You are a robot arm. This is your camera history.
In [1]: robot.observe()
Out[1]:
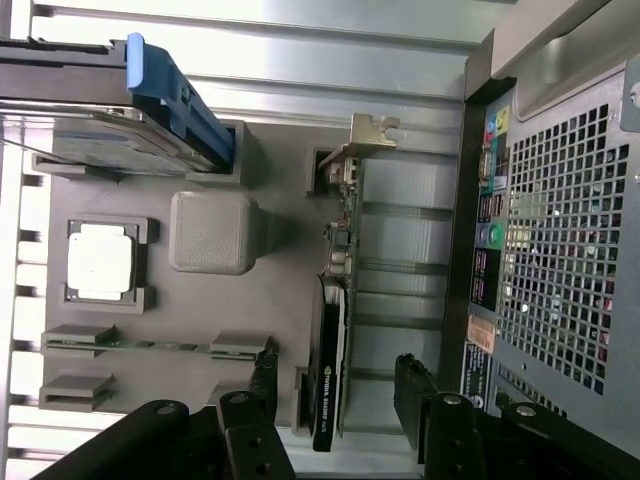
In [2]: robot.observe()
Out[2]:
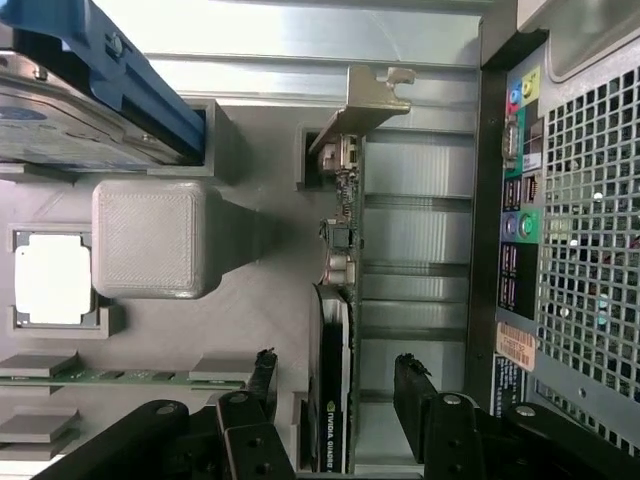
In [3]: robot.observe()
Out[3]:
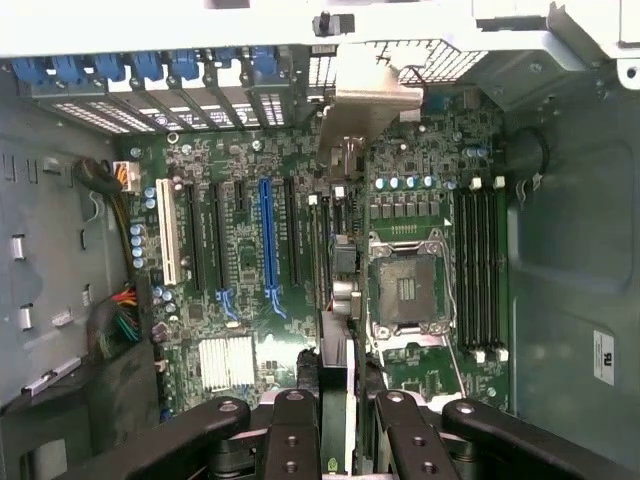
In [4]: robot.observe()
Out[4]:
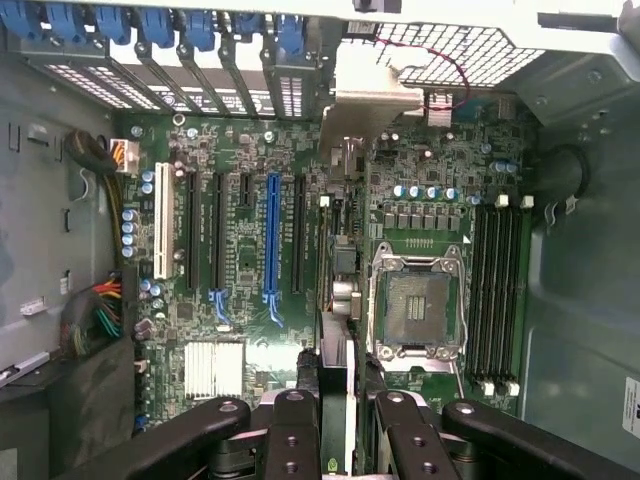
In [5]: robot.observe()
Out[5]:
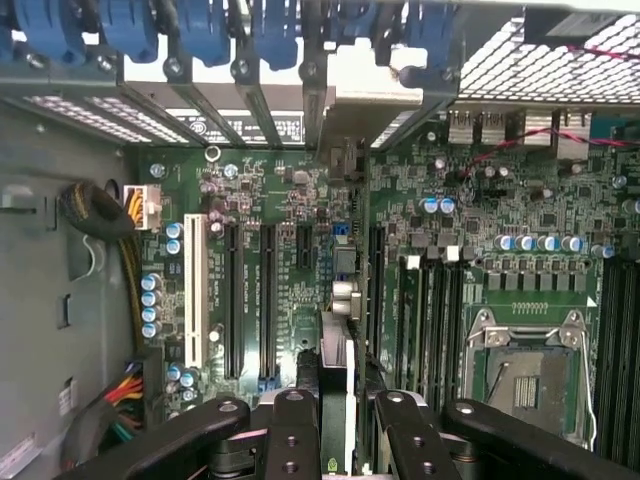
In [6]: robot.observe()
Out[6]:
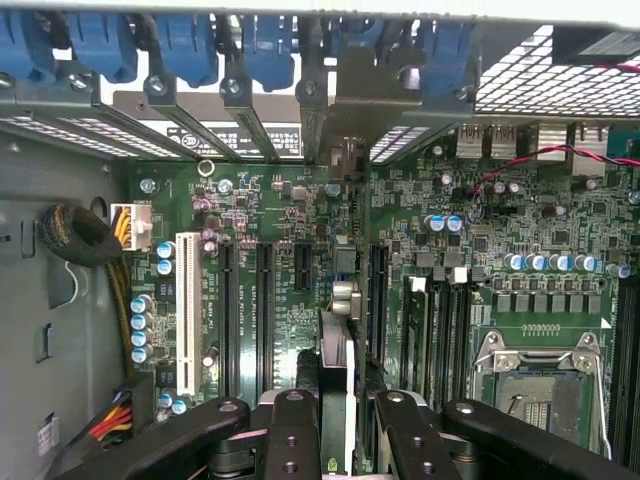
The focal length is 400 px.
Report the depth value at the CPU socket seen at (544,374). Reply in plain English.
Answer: 222 mm from the camera.
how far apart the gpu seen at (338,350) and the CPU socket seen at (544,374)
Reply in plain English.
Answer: They're about 154 mm apart.
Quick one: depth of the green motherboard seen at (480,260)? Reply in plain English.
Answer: It's about 219 mm away.
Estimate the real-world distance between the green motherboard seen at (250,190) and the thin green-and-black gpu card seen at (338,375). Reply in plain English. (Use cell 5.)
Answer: Straight line: 131 mm.
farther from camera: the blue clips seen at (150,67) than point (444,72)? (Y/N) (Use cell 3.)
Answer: N
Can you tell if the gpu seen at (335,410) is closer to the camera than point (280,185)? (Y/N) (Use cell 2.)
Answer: Y
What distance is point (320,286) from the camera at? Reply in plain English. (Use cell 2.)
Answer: It's about 178 mm away.
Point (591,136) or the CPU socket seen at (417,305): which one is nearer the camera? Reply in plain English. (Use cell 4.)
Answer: I'd say point (591,136).
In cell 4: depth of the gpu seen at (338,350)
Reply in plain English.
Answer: 138 mm from the camera.
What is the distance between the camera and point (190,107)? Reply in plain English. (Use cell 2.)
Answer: It's about 192 mm away.
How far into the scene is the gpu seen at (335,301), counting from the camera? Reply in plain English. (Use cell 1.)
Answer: The depth is 202 mm.
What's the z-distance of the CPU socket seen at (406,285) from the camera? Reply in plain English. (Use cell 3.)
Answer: I'd estimate 341 mm.
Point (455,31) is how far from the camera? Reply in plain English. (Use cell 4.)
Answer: The depth is 182 mm.
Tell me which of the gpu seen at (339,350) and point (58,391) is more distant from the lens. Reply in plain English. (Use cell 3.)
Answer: Looks like point (58,391).
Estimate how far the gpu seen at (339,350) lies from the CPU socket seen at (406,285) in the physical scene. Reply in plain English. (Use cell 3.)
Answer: That's roughly 215 mm.
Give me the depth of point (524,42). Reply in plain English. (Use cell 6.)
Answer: I'd estimate 106 mm.
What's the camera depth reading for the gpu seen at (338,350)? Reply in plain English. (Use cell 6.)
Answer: Roughly 136 mm from the viewpoint.
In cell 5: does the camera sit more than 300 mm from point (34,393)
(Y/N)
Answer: N
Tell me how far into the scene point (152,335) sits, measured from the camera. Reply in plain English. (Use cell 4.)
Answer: Close to 307 mm.
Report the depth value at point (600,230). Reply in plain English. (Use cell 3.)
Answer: Its depth is about 227 mm.
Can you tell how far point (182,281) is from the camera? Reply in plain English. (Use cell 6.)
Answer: Depth: 205 mm.
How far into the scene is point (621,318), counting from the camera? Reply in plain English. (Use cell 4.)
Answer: Roughly 220 mm.
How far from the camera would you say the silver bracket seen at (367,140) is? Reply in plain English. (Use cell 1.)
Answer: Approximately 156 mm.
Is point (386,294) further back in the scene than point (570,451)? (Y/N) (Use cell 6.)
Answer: Y
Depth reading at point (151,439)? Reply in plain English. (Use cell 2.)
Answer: 85 mm.
